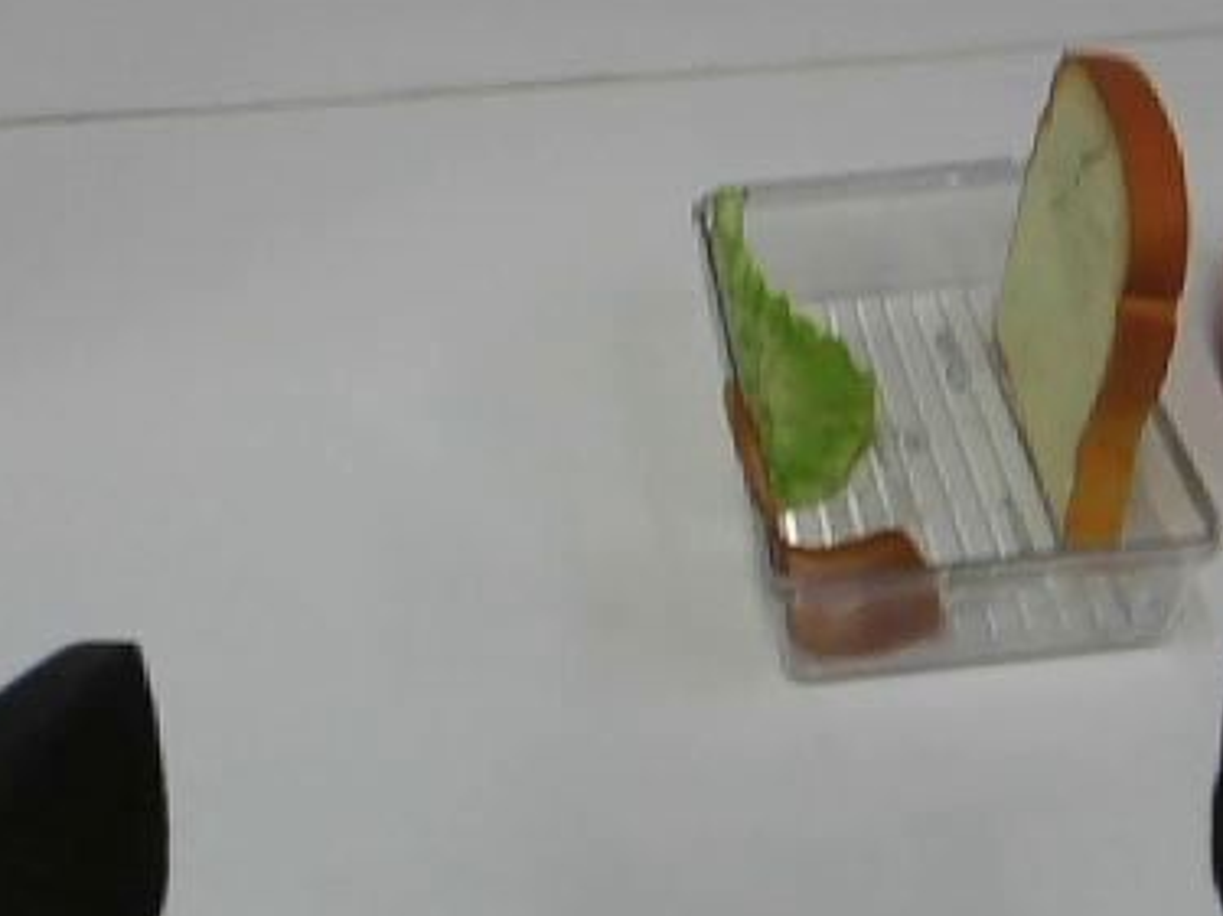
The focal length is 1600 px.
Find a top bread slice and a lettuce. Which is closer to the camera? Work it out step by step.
Top bread slice: pixel (1100, 239), depth ≈ 47.9 cm
Lettuce: pixel (810, 396), depth ≈ 56.9 cm
Depths: 47.9 < 56.9
Closer to the camera: top bread slice
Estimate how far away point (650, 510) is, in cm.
53.9
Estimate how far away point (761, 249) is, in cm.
60.5
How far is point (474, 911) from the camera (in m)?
0.430
